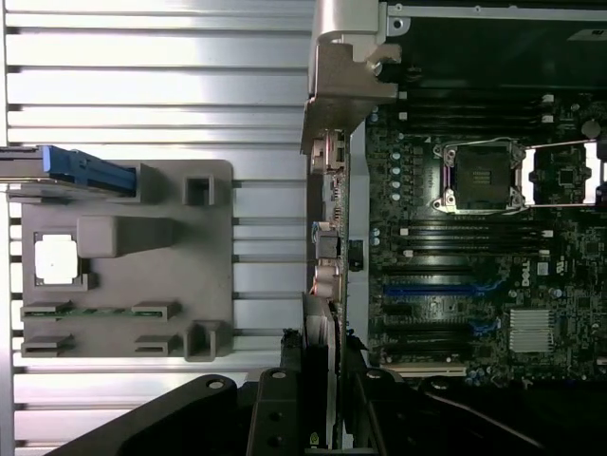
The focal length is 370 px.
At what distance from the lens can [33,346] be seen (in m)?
0.366

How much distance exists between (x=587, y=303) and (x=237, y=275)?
37.3cm

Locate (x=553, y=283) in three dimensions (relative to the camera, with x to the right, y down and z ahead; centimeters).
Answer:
(26.4, 5.4, 38.9)

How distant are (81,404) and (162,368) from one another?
0.097 metres

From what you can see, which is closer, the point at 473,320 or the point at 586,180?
the point at 586,180

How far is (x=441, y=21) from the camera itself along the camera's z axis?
0.238 m

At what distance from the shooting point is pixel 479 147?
38.1 centimetres

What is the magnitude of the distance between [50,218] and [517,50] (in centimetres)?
45.9

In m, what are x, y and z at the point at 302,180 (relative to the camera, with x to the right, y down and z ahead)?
(-0.001, -0.056, 0.400)

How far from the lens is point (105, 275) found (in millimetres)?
391

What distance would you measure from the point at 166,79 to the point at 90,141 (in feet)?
0.342

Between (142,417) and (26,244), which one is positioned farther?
(26,244)

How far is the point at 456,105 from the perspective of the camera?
1.246ft

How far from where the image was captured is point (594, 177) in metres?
0.339

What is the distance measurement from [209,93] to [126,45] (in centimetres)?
10.1

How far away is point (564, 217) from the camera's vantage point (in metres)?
0.388

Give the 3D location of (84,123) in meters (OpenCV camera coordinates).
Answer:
(-0.232, -0.116, 0.394)

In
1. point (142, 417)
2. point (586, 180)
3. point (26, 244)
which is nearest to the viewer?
point (142, 417)

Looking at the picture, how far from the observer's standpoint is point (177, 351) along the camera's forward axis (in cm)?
38.4

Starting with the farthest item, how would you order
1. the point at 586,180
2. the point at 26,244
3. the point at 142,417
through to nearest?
the point at 26,244 > the point at 586,180 > the point at 142,417

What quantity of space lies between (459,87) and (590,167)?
0.467ft

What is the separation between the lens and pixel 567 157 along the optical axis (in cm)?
38.6
